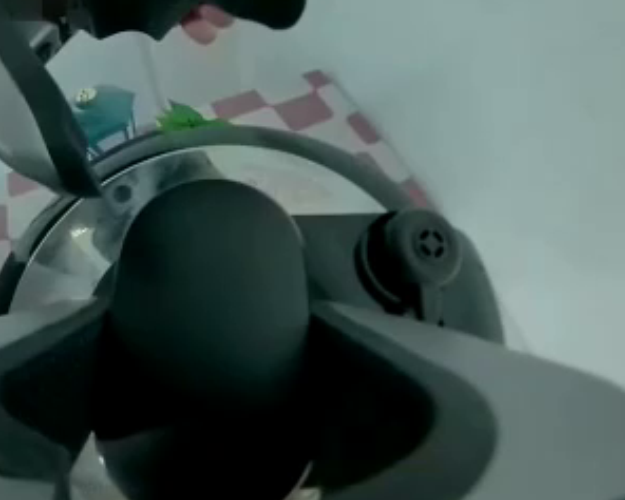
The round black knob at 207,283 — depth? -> Roughly 10.2 cm
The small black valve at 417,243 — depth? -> Roughly 13.3 cm
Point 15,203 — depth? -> Roughly 31.8 cm
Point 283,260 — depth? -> Roughly 11.2 cm
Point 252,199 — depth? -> Roughly 11.2 cm
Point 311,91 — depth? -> Roughly 50.6 cm
